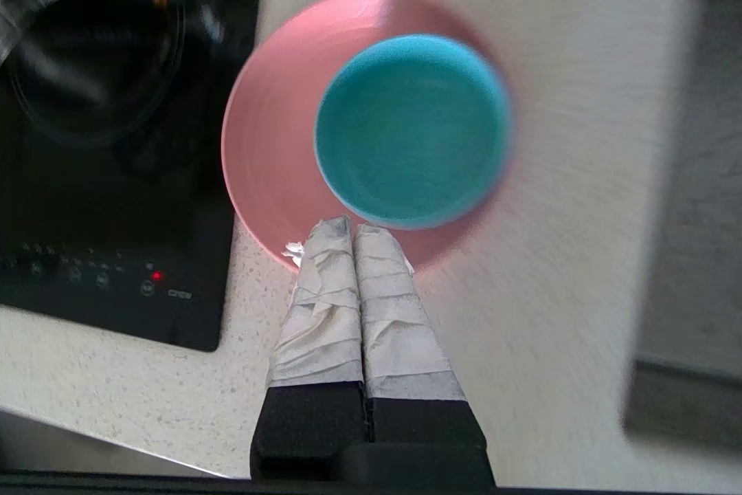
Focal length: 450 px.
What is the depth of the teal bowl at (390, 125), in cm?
28.0
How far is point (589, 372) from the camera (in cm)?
29.1
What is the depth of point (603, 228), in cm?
28.6
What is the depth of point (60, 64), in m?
0.395
